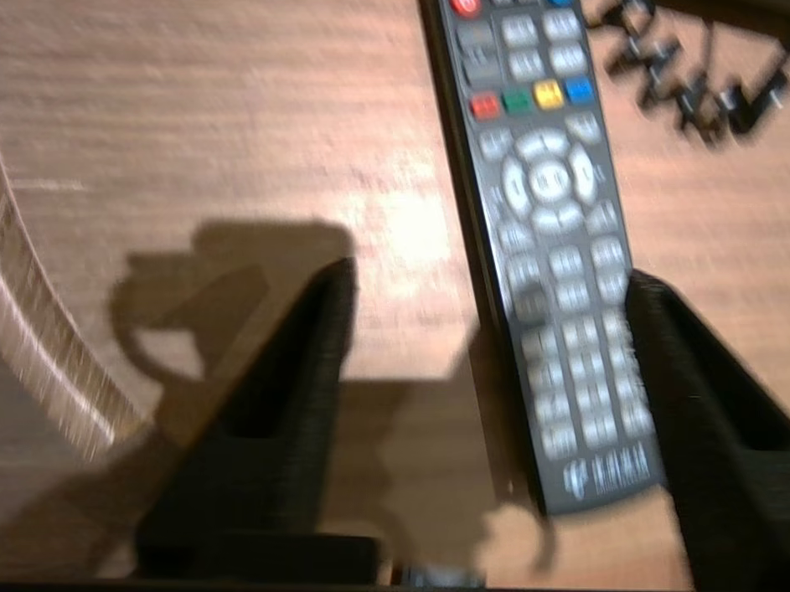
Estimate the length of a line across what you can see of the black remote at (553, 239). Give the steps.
Real size ≈ 5.0 cm
Edges: (478, 255), (623, 226)
Apparent size = sqrt((623 - 478)^2 + (255 - 226)^2) = 148 px
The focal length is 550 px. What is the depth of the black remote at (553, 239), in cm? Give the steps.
Depth = focal length * real size / apparent size = 550 * 5.0 / 148 = 18.6 cm
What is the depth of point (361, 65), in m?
0.180
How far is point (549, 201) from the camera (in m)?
0.176
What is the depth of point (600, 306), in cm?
18.1
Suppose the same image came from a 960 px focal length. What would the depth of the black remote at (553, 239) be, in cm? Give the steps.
Depth = focal length * real size / apparent size = 960 * 5.0 / 148 = 32.4 cm
